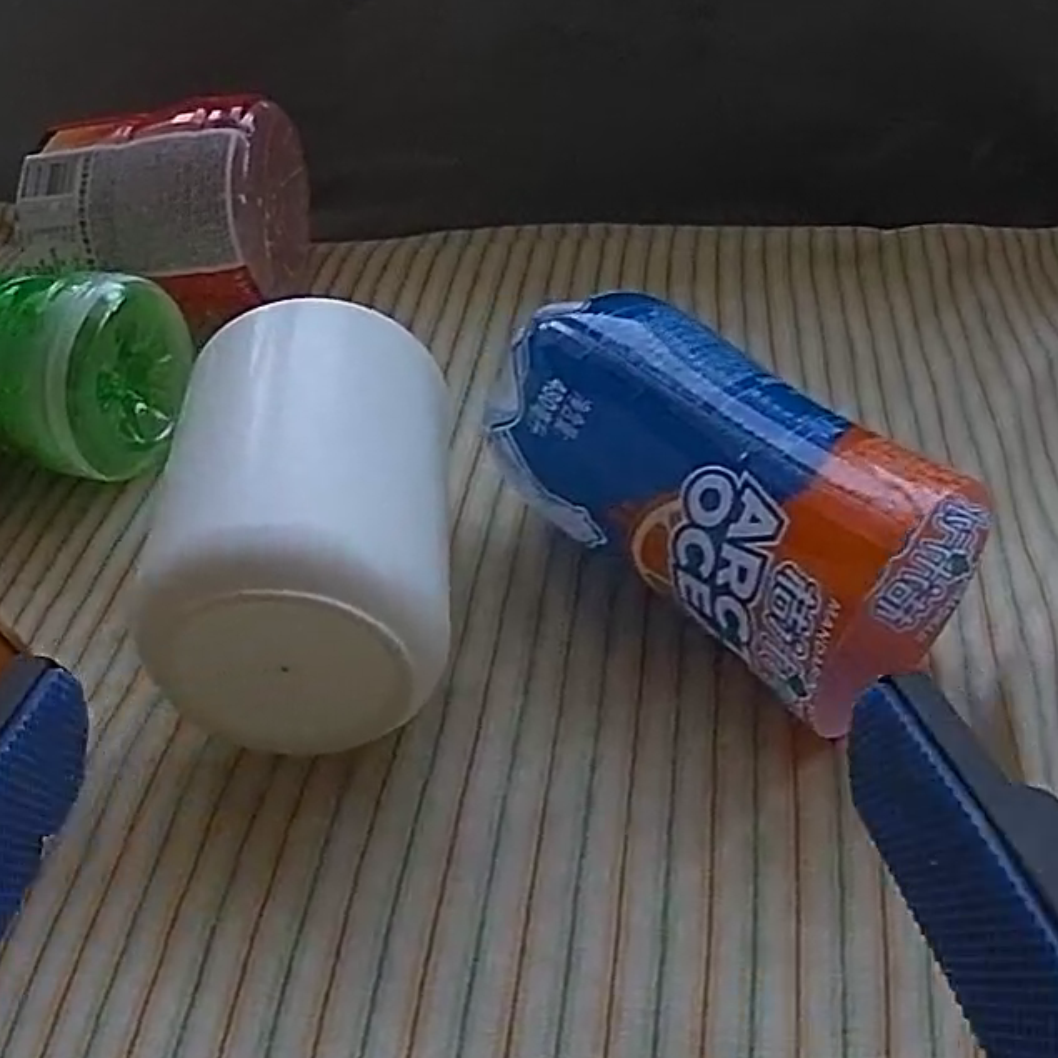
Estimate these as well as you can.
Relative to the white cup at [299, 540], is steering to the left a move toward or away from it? toward
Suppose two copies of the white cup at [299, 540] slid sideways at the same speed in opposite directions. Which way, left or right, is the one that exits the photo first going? left
